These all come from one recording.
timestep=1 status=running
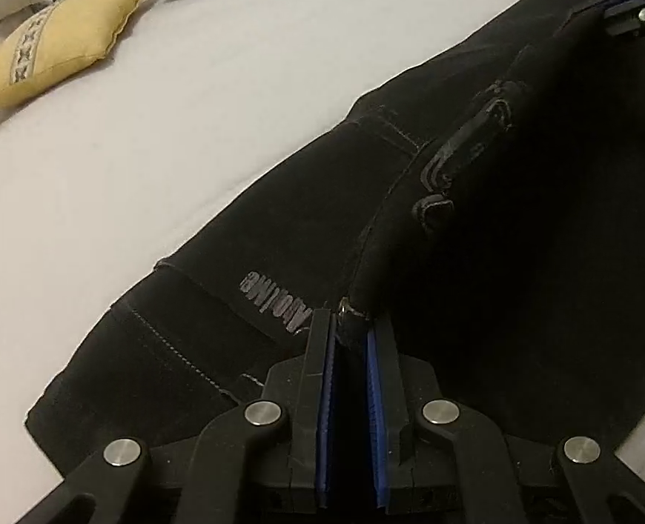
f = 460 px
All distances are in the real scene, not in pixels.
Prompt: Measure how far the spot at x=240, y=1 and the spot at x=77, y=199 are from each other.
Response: 55.6 cm

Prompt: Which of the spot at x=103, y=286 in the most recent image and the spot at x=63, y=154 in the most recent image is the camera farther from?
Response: the spot at x=63, y=154 in the most recent image

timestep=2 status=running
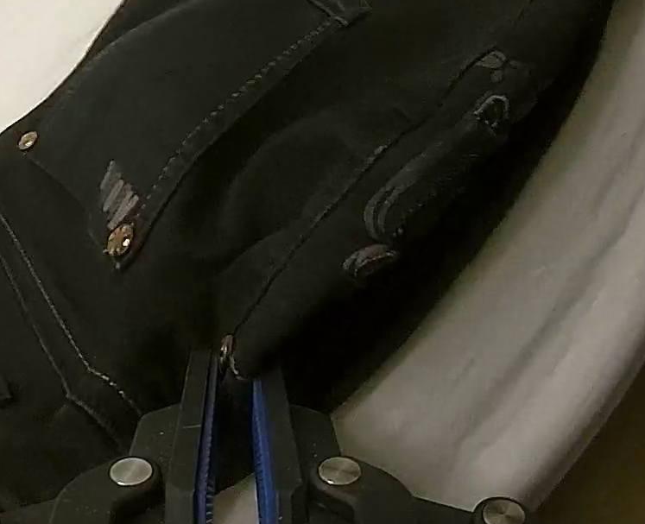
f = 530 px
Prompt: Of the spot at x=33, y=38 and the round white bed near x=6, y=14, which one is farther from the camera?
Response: the round white bed near x=6, y=14

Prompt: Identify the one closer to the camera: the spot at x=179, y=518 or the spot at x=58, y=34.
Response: the spot at x=179, y=518

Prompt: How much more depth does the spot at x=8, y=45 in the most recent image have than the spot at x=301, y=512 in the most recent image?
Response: 39.9 cm

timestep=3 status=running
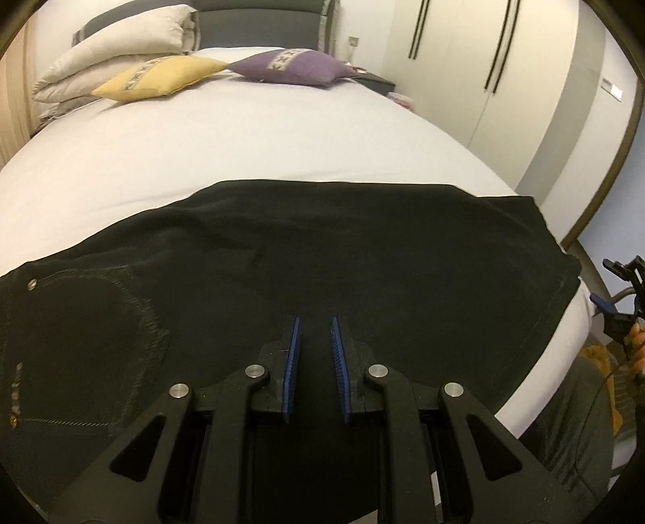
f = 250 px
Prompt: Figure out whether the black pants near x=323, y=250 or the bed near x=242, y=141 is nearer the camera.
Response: the black pants

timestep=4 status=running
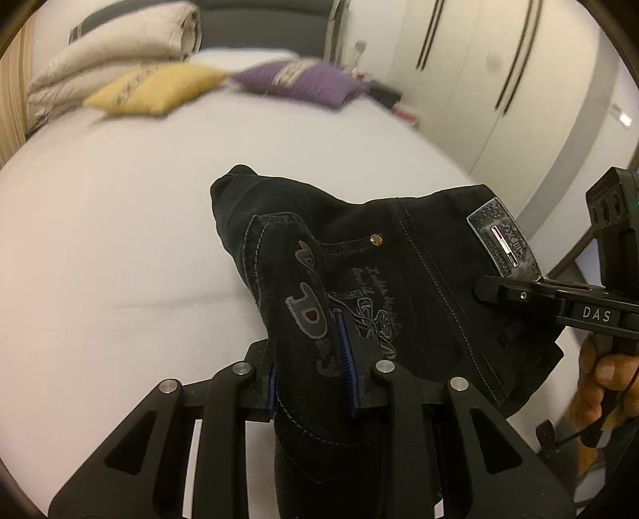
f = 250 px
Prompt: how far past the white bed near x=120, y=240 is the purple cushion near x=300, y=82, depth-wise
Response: 41.9 cm

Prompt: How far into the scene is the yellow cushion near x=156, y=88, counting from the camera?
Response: 50.9 cm

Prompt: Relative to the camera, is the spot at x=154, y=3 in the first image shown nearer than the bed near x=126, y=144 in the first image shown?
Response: no

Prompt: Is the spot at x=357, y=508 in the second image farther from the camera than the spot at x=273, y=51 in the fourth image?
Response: no

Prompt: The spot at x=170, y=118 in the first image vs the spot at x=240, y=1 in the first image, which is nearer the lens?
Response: the spot at x=170, y=118 in the first image

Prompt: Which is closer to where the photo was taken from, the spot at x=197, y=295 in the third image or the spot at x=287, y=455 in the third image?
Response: the spot at x=287, y=455 in the third image

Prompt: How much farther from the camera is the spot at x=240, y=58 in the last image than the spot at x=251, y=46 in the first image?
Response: 39.1 cm

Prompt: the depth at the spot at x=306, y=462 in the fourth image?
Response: 7.4 cm

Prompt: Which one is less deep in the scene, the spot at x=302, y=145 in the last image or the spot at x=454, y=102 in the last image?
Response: the spot at x=302, y=145 in the last image

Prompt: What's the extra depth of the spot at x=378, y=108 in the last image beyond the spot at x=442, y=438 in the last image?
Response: 78.5 cm

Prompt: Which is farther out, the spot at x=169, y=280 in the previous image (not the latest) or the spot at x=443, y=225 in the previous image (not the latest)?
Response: the spot at x=443, y=225 in the previous image (not the latest)

